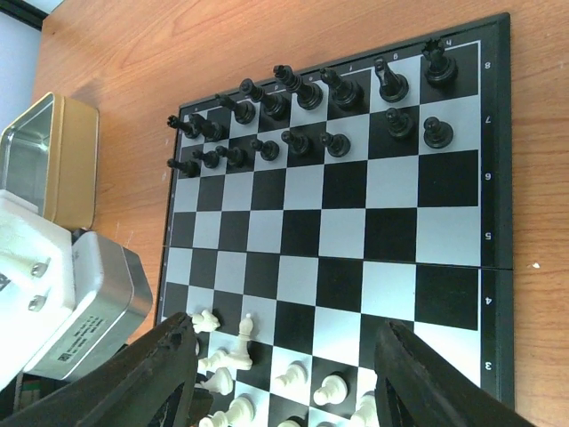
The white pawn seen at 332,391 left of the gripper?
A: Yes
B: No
B

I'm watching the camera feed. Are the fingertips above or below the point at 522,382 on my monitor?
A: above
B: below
A

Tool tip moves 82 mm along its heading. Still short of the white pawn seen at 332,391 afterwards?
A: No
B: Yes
A

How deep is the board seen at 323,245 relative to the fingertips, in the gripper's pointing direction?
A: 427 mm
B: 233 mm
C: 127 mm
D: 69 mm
C

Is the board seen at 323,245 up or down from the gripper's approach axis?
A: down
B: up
A

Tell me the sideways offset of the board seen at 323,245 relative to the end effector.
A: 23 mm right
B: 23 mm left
A

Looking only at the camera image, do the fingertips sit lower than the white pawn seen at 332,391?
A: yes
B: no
B

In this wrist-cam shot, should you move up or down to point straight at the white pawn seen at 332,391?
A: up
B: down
B

